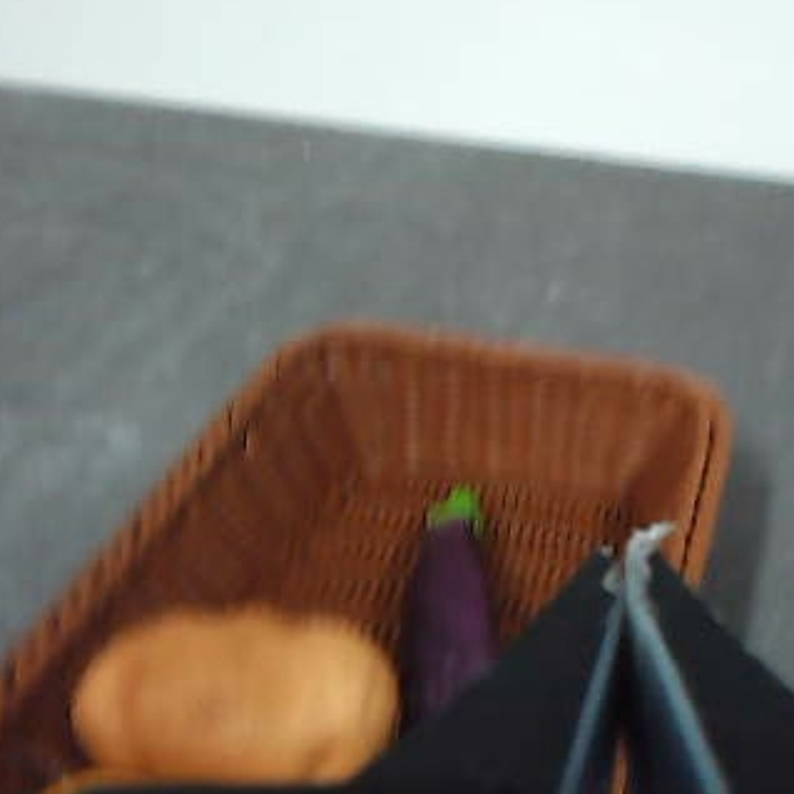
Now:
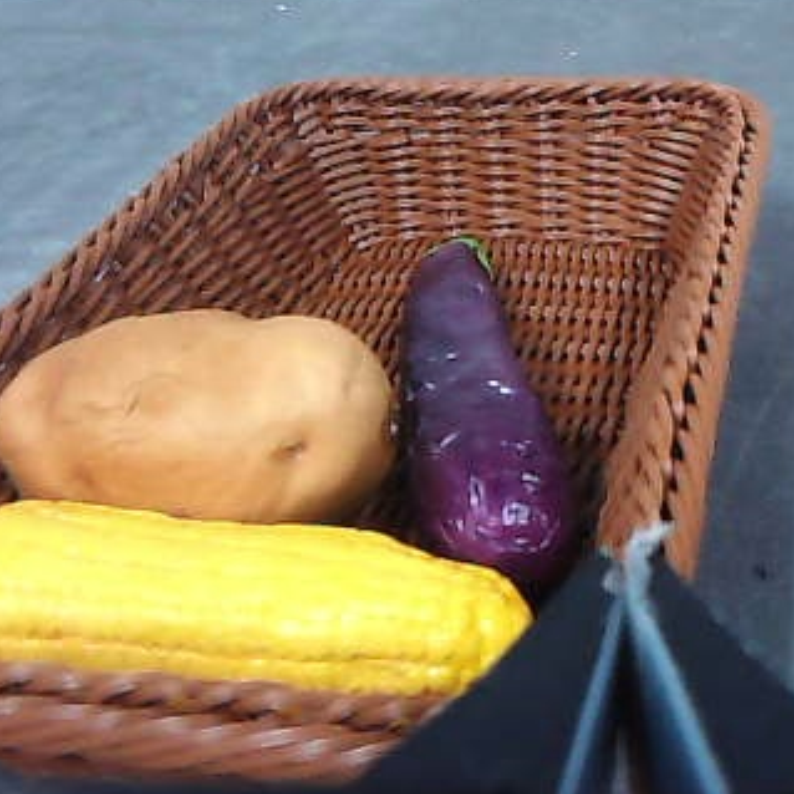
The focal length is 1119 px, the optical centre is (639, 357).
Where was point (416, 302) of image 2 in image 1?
[420, 586]
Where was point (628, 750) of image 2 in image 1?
on the gripper
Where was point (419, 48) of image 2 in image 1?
[431, 219]
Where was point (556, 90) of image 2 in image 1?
[553, 363]
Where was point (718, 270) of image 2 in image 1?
hidden
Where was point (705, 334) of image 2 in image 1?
hidden
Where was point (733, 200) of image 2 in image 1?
[693, 523]
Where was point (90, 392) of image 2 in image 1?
[163, 701]
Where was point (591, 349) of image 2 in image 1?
hidden
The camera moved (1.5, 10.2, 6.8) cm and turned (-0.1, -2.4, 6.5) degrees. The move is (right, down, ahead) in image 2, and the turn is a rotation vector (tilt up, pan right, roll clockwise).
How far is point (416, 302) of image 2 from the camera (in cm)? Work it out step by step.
Match in image 1: (420, 586)
Lens distortion: small
With the camera's turn undone = (420, 586) rotated by (0.1, 2.4, -6.5) degrees = (495, 603)
Parallax in y = 603 - 302 = 301 px
Pixels from centre = 603 - 357 = 246 px
Depth = (focal length × move down - pixels from centre × move ahead) / parallax = (1119 × 10.2 - 246 × 6.8) / 301 = (11413.8 - 1672.8) / 301 = 9741 / 301 = 32.4 cm
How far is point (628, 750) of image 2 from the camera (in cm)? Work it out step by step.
Match in image 1: it moves with the camera, so can't triangulate
Depth ≈ 11.6 cm
